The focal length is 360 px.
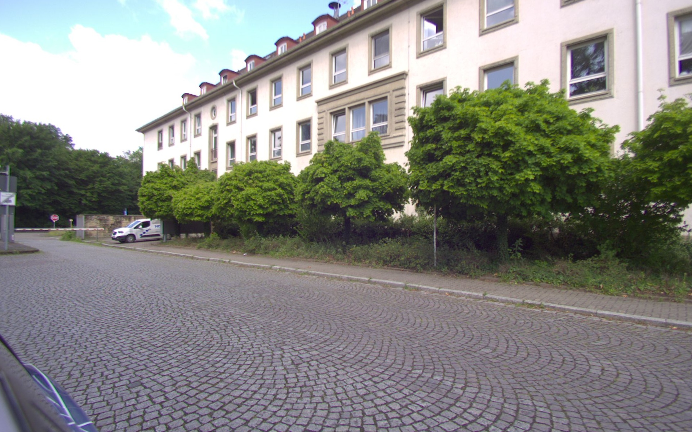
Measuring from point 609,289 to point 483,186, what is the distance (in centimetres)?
327

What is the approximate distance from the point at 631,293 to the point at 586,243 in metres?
2.96

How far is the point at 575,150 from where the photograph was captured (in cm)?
762

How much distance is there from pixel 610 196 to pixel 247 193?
12957 mm

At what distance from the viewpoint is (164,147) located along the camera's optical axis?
3792 centimetres

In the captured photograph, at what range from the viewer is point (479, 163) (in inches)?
323

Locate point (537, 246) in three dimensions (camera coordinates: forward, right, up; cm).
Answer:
(1283, 704, -109)

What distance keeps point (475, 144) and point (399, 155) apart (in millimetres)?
9263

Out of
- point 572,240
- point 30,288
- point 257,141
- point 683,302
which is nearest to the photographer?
point 683,302

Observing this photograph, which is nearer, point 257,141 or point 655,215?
point 655,215

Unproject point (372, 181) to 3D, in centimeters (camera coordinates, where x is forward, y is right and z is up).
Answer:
(1269, 114, 113)

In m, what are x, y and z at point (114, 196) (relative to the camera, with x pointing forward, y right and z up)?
(78.15, -49.21, 3.89)

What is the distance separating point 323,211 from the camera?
1352 centimetres

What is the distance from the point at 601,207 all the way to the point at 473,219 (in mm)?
3369

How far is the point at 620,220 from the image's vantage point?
1036cm

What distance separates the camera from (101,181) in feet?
243

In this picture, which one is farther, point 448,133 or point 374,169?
point 374,169

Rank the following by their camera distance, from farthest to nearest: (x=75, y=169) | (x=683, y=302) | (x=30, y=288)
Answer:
(x=75, y=169)
(x=30, y=288)
(x=683, y=302)

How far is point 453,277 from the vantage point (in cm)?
981

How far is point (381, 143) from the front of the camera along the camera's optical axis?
1282cm

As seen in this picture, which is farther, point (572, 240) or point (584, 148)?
point (572, 240)

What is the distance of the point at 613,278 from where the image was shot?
7613 millimetres

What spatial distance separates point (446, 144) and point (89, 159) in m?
86.5
